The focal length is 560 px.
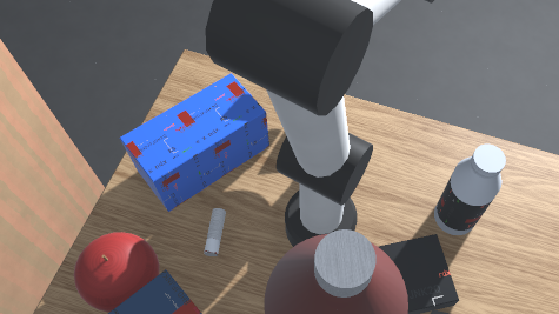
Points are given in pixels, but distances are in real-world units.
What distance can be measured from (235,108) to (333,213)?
6.28 inches

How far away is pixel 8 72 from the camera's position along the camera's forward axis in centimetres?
95.0

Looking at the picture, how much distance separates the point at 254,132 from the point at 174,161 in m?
0.094

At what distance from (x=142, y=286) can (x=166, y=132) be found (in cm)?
15.5

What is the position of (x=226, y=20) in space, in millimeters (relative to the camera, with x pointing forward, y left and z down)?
(266, 24, -63)

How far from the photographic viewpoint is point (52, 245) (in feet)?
3.989

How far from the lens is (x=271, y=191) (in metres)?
0.635

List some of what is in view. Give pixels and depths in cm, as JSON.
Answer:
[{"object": "bottle", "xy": [470, 191], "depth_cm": 51.6}]

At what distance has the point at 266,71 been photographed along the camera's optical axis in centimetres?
26.8

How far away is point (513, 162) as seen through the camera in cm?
64.0

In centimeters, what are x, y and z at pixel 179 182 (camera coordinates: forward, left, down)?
(59.6, 10.2, 2.7)

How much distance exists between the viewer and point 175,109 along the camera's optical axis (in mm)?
604

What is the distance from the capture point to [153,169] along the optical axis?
0.570m

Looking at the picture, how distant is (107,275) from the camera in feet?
1.720
